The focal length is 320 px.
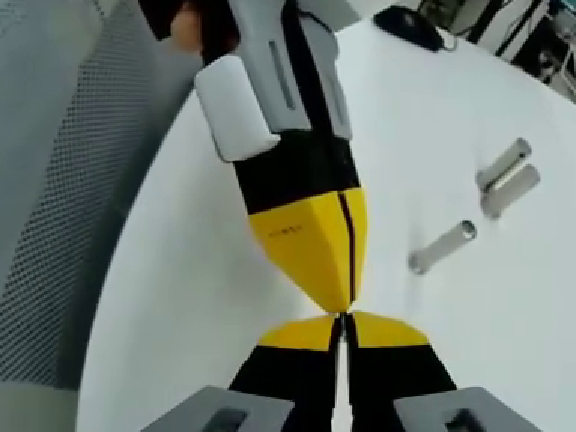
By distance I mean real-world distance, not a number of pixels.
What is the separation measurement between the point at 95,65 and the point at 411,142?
0.951ft

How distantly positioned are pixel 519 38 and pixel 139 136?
7.446ft

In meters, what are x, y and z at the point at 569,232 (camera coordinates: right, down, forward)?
(0.330, 0.034, 0.272)

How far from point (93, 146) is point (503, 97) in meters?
0.51

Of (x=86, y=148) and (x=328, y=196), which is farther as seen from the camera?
(x=86, y=148)

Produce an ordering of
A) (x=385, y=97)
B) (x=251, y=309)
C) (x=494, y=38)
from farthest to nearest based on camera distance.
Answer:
(x=494, y=38), (x=385, y=97), (x=251, y=309)

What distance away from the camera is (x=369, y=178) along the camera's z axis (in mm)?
252

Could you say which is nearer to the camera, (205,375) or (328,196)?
(328,196)

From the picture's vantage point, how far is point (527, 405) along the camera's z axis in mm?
175

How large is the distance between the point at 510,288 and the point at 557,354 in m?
0.09

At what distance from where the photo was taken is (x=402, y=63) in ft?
1.13

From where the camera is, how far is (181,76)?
0.26 metres

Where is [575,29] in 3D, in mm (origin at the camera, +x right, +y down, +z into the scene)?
(1861, -1178, 1168)

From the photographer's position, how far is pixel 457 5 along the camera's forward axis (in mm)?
1693

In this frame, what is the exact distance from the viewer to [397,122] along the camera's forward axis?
290 mm

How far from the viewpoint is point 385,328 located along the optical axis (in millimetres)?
94

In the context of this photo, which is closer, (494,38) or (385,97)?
(385,97)

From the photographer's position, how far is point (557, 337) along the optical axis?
0.21 m

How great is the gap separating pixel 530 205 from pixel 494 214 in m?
0.08

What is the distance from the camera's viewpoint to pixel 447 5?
176.5cm

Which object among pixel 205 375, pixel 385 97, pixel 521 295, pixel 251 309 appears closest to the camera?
pixel 205 375

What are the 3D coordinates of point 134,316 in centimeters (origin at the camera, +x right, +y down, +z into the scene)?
(-9.5, 6.3, 17.3)

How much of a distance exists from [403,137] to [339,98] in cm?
16.7
